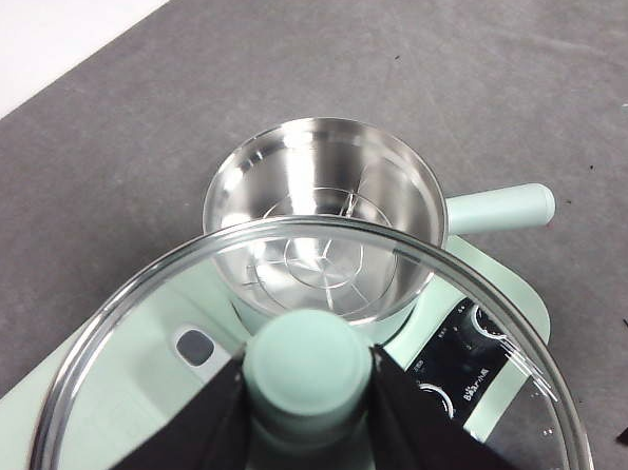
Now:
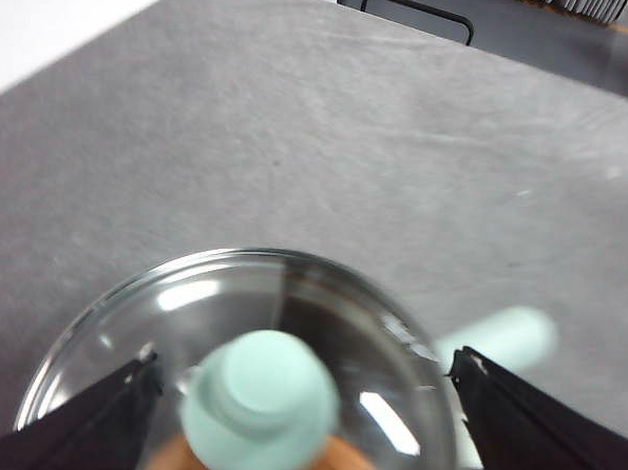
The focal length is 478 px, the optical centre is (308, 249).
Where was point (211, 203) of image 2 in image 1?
[338, 87]
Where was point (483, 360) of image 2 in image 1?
on the gripper
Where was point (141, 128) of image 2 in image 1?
[294, 19]
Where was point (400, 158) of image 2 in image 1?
[512, 60]
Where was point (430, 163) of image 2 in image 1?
[540, 68]
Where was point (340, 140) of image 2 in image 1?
[460, 39]
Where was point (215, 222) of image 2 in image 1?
[339, 103]
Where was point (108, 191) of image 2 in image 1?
[264, 70]
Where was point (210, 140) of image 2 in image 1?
[346, 33]
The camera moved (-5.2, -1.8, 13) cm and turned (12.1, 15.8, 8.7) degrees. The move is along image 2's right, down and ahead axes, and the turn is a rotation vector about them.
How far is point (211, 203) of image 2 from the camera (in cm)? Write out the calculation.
Same point in image 1: (338, 87)
Lens distortion: small
Corrected for the turn = (338, 87) rotated by (-12.1, -15.8, -8.7) degrees = (189, 198)
Shift in x = 189 - 211 = -22 px
Pixels from centre = 189 - 308 = -119 px
Depth = (focal length * move right - pixels from centre * move ahead) / shift = (478 * (-5.2) - (-119) * 13) / (-22) = (-2485.6 - (-1547)) / (-22) = -938.6 / (-22) = 42.7 cm
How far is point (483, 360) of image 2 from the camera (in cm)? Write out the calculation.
Same point in image 1: it moves with the camera, so can't triangulate
Estimated depth: about 10.9 cm
